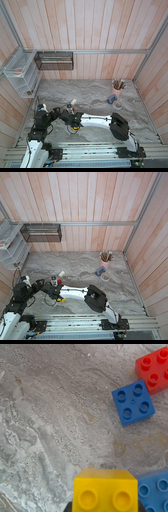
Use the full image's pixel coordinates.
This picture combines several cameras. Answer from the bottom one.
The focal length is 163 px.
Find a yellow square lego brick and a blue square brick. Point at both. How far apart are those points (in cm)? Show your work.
Yellow square lego brick: at (104, 494), depth ≈ 7.8 cm
Blue square brick: at (133, 402), depth ≈ 14.8 cm
Gap across the image ≈ 5.5 cm
Depth gap = 14.8 - 7.8 = 7.0 cm
Distance = √(gap across the image² + depth gap²) = √(5.5² + 7.0²) = 8.9 cm
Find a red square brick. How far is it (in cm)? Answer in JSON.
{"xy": [159, 369], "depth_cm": 15.2}
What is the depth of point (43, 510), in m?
0.163
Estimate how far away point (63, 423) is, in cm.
17.5
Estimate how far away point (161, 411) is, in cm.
16.2
